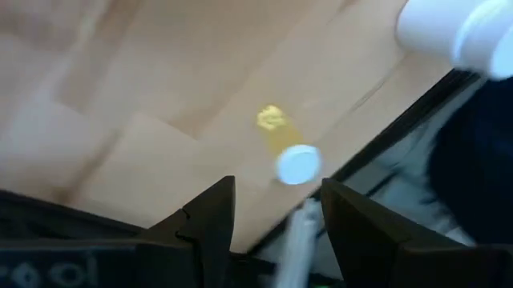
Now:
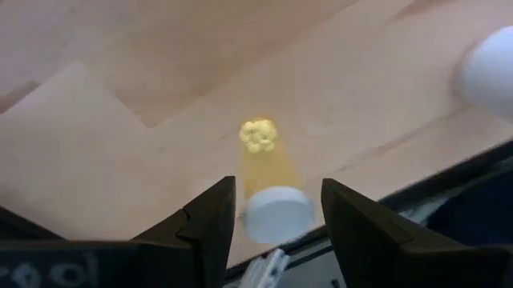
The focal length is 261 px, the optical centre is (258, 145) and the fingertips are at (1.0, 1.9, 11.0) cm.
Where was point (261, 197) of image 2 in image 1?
[283, 156]
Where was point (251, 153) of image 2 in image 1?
[269, 130]
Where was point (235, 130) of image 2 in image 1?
[254, 120]
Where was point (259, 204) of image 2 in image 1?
[284, 161]
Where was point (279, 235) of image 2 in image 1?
[302, 176]
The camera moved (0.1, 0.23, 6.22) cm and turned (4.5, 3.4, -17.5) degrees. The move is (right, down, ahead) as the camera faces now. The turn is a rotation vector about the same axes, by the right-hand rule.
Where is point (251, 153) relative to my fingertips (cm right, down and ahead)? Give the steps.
Match in image 1: (269, 130)
Lens distortion: small
With the camera's turn undone = (269, 130) rotated by (-4.5, -3.4, 17.5) degrees = (255, 152)
Disparity in x = 255 - 251 = 4 px, too small to triangulate
Depth ~ 14.1 cm
Right of the camera = (x - centre x) * depth / focal length = (251 - 258) * 14.1 / 261 = -0.4 cm
Down from the camera = (y - centre y) * depth / focal length = (153 - 145) * 14.1 / 261 = 0.4 cm
Offset = (right, down, depth) - fingertips = (-0.4, 0.4, 14.1) - (1.0, 1.9, 11.0) = (-1.4, -1.5, 3.1) cm
Would closing now pinch that exact spot? no
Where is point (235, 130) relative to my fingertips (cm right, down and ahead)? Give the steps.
Match in image 1: (254, 120)
Lens distortion: small
With the camera's turn undone = (254, 120) rotated by (-4.5, -3.4, 17.5) degrees = (243, 138)
Disparity in x = 243 - 235 = 8 px, too small to triangulate
Depth ~ 14.1 cm
Right of the camera = (x - centre x) * depth / focal length = (235 - 258) * 14.1 / 261 = -1.2 cm
Down from the camera = (y - centre y) * depth / focal length = (130 - 145) * 14.1 / 261 = -0.8 cm
Offset = (right, down, depth) - fingertips = (-1.2, -0.8, 14.1) - (1.0, 1.9, 11.0) = (-2.2, -2.7, 3.1) cm
Would closing now pinch that exact spot? no
